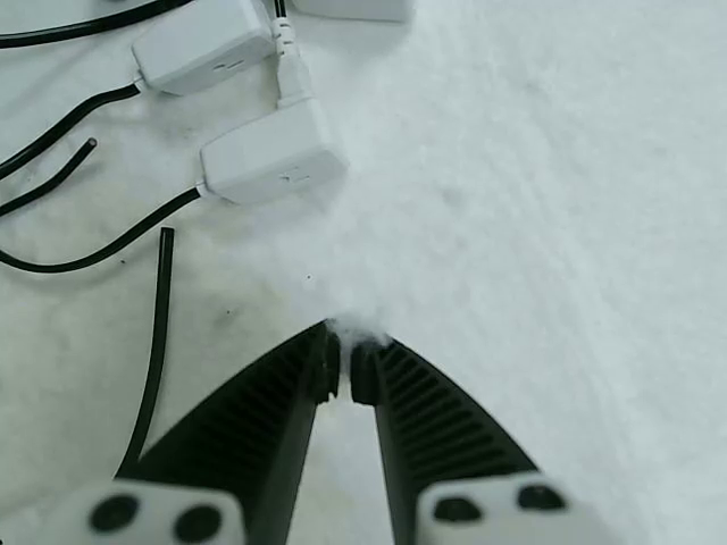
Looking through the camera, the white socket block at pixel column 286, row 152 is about 180 millimeters away.
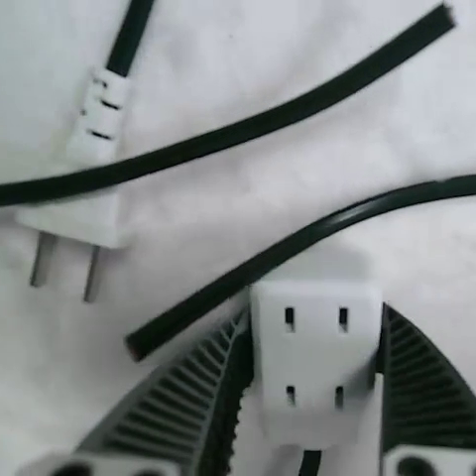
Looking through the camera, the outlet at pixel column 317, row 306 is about 103 millimeters away.
